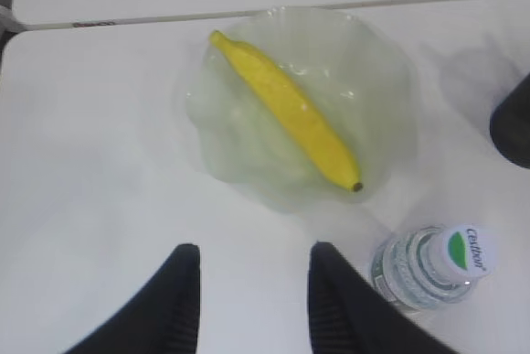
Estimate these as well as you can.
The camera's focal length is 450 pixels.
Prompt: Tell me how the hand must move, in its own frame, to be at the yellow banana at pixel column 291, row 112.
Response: Right 4.1 cm; down 4.6 cm; forward 32.9 cm.

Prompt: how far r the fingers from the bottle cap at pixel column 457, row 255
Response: About 18.0 cm.

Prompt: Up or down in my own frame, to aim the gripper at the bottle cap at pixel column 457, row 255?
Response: Down.

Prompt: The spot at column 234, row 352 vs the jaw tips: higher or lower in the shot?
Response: Lower.

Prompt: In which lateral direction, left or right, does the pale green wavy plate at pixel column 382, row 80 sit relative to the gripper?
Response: Right.

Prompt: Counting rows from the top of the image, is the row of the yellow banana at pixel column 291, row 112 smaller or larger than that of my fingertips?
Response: Smaller.

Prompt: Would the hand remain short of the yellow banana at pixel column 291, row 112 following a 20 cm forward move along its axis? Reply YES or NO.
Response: YES.

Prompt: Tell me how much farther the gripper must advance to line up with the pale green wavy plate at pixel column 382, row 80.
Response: About 34.9 cm.

